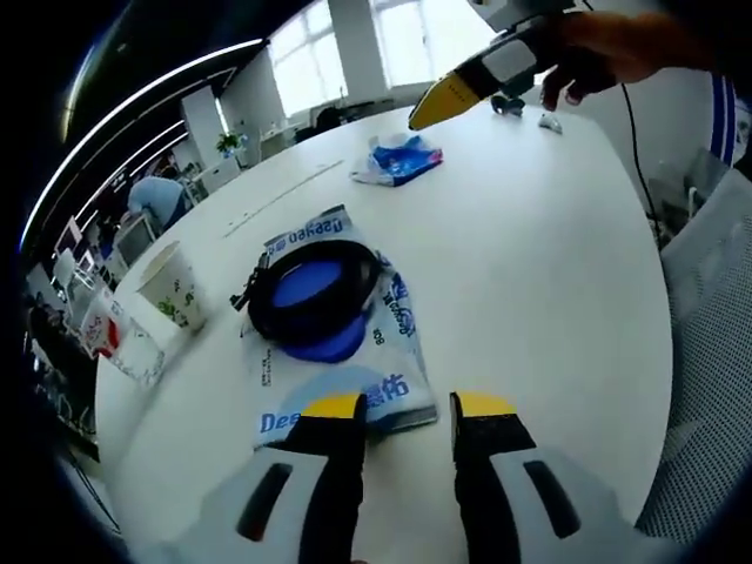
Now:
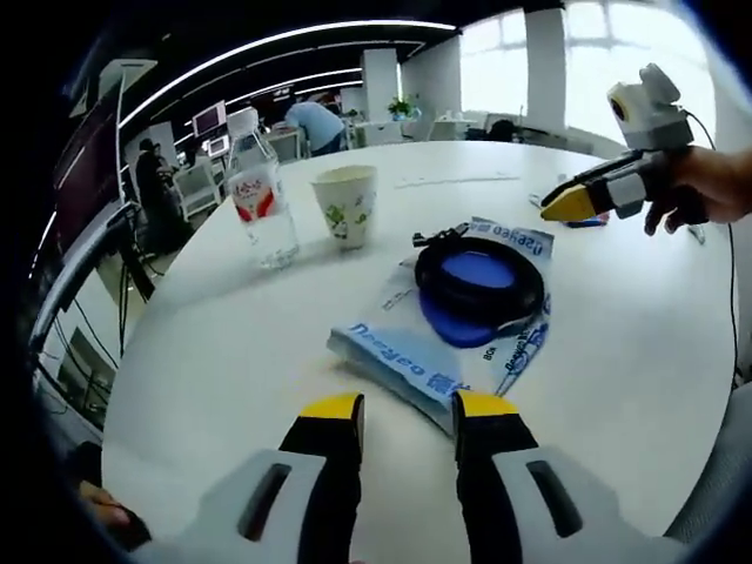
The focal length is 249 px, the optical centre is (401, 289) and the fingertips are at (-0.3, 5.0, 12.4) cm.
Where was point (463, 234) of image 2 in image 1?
[268, 265]
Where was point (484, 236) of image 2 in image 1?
[285, 252]
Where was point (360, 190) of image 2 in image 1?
[174, 274]
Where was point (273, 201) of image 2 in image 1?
[116, 327]
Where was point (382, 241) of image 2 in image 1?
[219, 304]
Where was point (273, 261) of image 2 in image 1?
[152, 377]
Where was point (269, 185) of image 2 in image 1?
[106, 315]
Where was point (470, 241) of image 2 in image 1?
[278, 265]
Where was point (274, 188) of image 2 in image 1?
[112, 315]
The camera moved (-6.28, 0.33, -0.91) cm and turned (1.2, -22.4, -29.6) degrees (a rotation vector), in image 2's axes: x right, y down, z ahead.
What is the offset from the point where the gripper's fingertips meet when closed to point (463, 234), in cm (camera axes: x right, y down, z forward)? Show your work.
Same point in image 1: (268, 265)
Lens distortion: too large to triangulate
Estimated depth ≈ 24.0 cm
Right of the camera ≈ 6.2 cm
Down from the camera ≈ -5.5 cm
Offset = (right, down, depth) − fingertips = (6.2, -5.5, 24.0) − (-0.3, 5.0, 12.4) = (6.5, -10.5, 11.6) cm
Would the fingertips close on that exact spot? no
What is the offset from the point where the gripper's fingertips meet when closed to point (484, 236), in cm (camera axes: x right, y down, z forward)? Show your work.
Same point in image 1: (285, 252)
Lens distortion: too large to triangulate
Estimated depth ≈ 23.7 cm
Right of the camera ≈ 8.4 cm
Down from the camera ≈ -5.3 cm
Offset = (right, down, depth) − fingertips = (8.4, -5.3, 23.7) − (-0.3, 5.0, 12.4) = (8.7, -10.3, 11.3) cm
Would the fingertips close on that exact spot? no
